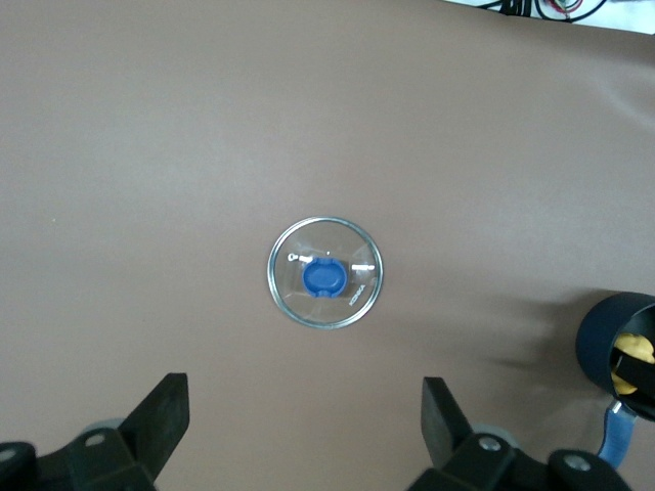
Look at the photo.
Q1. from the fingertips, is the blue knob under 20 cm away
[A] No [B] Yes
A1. [A]

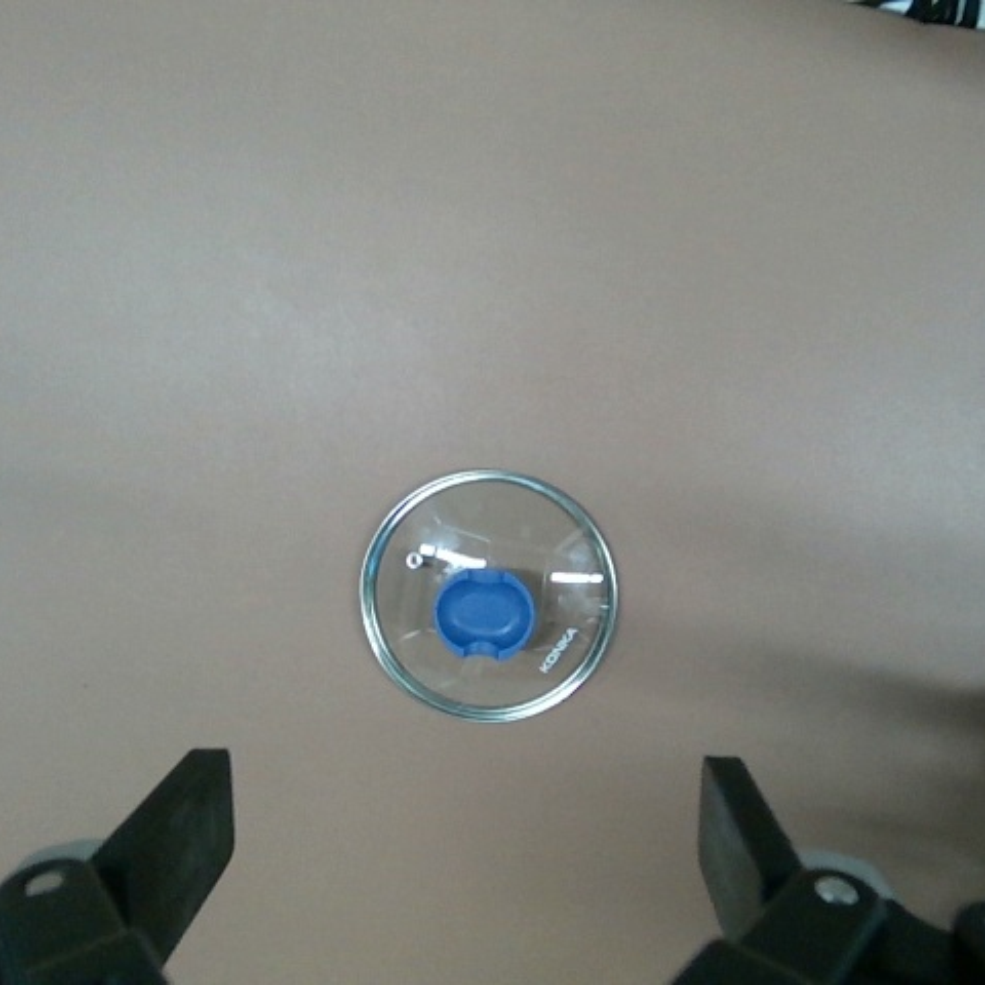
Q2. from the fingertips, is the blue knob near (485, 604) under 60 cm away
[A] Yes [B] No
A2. [A]

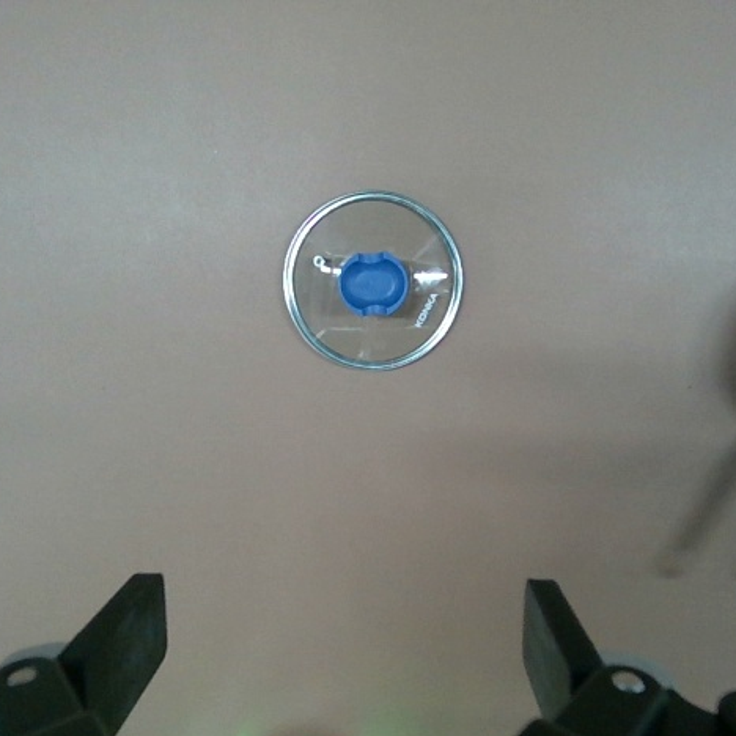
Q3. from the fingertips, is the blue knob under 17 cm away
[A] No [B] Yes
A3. [A]

